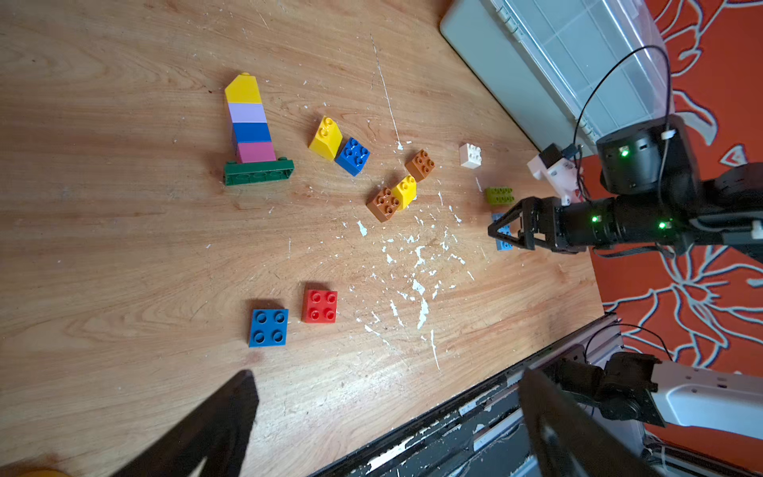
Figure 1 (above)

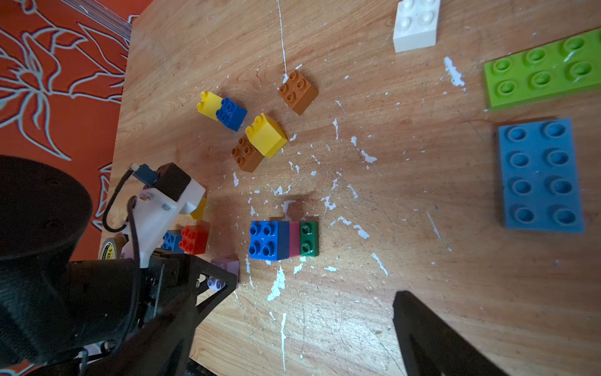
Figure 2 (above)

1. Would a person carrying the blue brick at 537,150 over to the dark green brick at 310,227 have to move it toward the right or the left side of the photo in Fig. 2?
left
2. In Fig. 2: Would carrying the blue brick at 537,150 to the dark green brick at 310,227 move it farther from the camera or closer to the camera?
farther
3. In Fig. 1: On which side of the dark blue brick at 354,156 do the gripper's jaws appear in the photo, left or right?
right
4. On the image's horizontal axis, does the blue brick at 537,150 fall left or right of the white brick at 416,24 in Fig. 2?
right
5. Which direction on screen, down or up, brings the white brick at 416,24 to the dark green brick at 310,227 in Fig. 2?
down
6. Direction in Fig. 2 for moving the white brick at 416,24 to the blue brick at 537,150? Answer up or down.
down
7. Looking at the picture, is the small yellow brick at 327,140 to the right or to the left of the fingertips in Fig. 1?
left
